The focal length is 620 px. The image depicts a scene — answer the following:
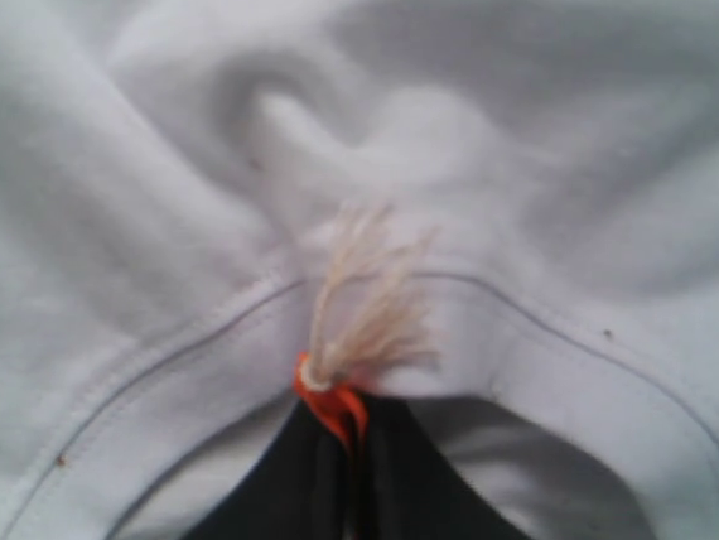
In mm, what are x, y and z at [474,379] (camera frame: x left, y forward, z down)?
(-23, 127, 22)

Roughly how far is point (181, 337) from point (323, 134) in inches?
1.94

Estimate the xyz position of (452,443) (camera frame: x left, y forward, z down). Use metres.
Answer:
(-0.019, 0.130, 0.036)

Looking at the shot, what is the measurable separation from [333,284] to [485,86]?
47 millimetres

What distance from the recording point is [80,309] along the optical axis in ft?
0.398

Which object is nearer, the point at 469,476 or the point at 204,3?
the point at 204,3

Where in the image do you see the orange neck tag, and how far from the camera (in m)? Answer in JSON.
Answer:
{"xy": [331, 404], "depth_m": 0.101}

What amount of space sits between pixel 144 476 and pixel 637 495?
10.2 cm

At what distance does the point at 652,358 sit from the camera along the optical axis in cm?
13.0

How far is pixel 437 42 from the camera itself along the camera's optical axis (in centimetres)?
11.0

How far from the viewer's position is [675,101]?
12.0cm

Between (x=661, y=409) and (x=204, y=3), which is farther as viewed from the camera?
(x=661, y=409)

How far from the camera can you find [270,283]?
4.62 inches

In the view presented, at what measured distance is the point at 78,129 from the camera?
108 millimetres

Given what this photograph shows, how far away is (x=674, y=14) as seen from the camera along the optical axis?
113mm

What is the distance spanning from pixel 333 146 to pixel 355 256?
21 millimetres

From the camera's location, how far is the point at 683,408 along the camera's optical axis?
13.1 centimetres
